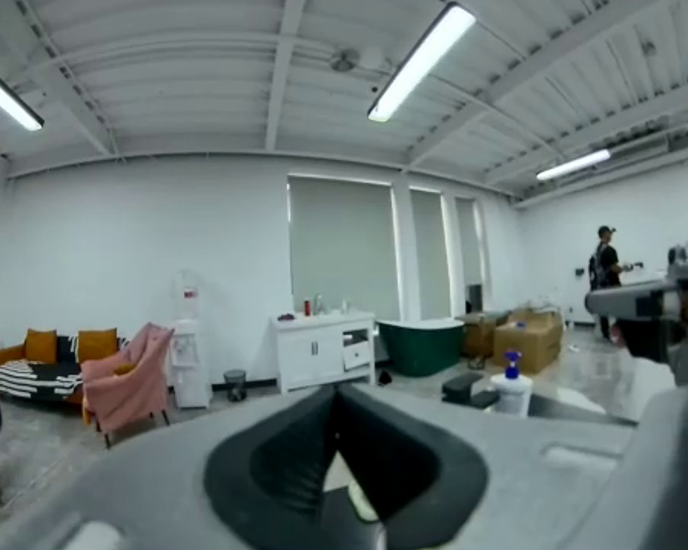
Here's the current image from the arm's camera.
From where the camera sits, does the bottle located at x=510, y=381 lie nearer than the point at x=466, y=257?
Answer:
Yes.
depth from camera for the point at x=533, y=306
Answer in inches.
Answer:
Approximately 92.6 in.
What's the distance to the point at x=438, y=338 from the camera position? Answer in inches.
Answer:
Approximately 94.5 in.
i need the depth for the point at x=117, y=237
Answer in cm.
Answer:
Approximately 176.9 cm.
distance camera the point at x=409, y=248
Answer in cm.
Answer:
Approximately 306.1 cm.
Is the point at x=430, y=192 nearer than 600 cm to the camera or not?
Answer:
Yes.
